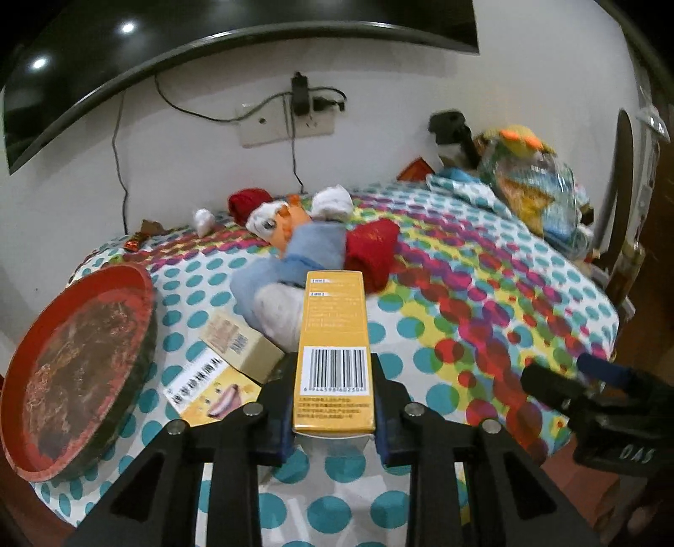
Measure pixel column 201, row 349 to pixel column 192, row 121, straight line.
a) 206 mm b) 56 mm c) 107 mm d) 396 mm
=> d
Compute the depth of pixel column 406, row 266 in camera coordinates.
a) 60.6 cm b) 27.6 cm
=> b
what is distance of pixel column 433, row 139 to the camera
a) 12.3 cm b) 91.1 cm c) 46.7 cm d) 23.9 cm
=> c
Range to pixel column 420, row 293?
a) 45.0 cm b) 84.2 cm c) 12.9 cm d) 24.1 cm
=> d
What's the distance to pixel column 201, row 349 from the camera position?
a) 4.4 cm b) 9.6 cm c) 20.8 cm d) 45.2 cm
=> c
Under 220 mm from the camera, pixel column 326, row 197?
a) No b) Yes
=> a
